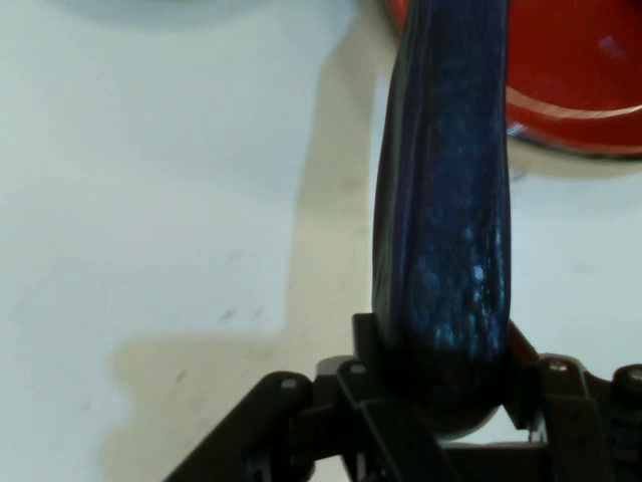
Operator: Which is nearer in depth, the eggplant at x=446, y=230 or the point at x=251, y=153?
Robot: It looks like the eggplant at x=446, y=230 is nearer.
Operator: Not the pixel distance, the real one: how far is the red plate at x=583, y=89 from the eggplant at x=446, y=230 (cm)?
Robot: They're about 22.3 cm apart.
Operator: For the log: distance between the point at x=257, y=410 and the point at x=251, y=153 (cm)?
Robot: About 23.2 cm apart.
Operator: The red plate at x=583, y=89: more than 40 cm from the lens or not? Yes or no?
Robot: no
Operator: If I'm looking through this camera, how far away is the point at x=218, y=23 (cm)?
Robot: Looks like 34.3 cm.
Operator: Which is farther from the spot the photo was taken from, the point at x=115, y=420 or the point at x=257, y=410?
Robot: Farther: the point at x=115, y=420
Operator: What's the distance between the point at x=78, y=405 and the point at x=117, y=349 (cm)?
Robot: They're about 3.5 cm apart.
